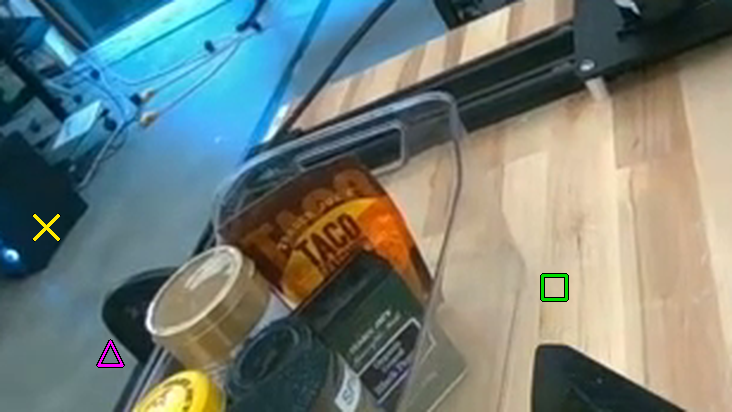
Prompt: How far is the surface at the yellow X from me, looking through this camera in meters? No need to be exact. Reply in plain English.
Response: The camera sees the surface at the yellow X at a depth of 3.6 meters.

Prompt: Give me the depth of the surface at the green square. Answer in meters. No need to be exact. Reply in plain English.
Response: The distance between the lens and the surface at the green square is 0.4 meters.

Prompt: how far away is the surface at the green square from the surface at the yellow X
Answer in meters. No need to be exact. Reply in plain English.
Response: The distance separating the surface at the yellow X and the surface at the green square is roughly 3.6 meters.

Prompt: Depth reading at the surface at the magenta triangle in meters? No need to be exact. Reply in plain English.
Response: Relative to the camera, the surface at the magenta triangle sits at a depth of 2.6 meters.

